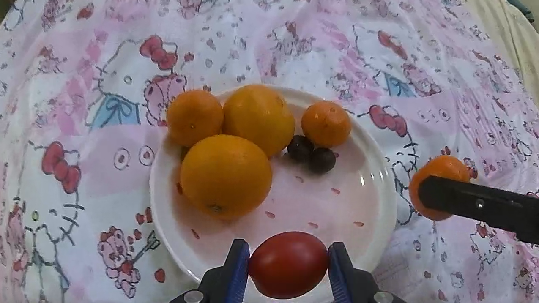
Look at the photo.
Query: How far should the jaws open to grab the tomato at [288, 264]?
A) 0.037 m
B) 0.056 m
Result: A) 0.037 m
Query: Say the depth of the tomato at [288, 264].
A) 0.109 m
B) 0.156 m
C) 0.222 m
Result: A) 0.109 m
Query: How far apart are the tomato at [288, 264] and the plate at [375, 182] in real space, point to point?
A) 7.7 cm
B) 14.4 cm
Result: B) 14.4 cm
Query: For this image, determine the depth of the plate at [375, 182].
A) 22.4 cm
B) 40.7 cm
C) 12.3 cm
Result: A) 22.4 cm
